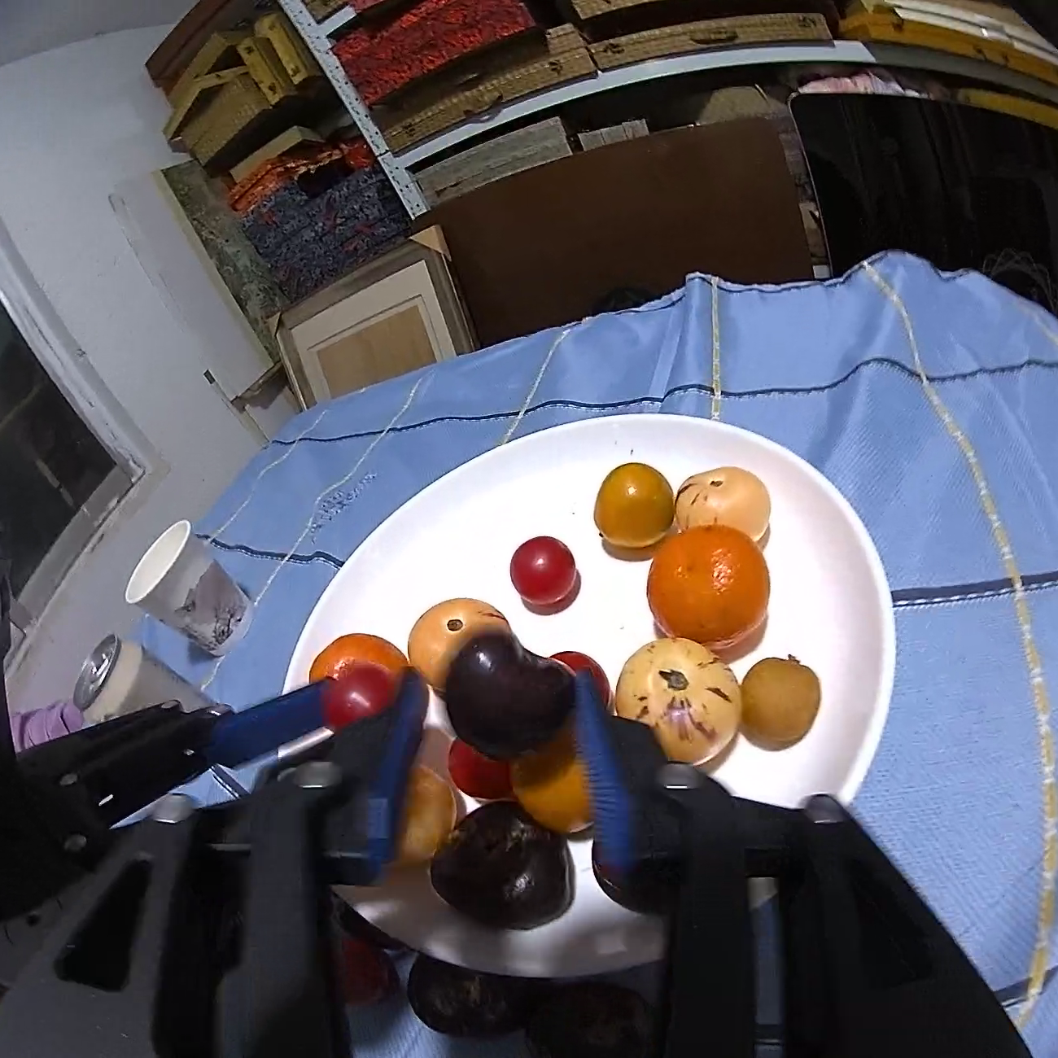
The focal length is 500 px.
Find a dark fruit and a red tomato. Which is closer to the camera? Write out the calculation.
Dark fruit: at (500, 868), depth ≈ 12.8 cm
Red tomato: at (545, 574), depth ≈ 21.4 cm
Depths: 12.8 < 21.4
Closer: dark fruit
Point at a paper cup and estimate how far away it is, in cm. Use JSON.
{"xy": [179, 585], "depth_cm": 28.2}
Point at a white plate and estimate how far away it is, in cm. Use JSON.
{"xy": [450, 541], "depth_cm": 27.6}
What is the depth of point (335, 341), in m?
1.283
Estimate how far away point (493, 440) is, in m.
0.367
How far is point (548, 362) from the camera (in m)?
0.409
